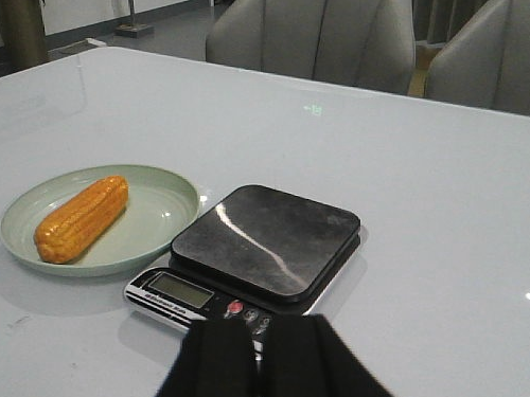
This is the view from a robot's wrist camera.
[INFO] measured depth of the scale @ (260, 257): 44.1 cm
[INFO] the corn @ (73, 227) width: 4.5 cm
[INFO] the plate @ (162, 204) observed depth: 57.5 cm
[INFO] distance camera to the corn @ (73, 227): 48.5 cm
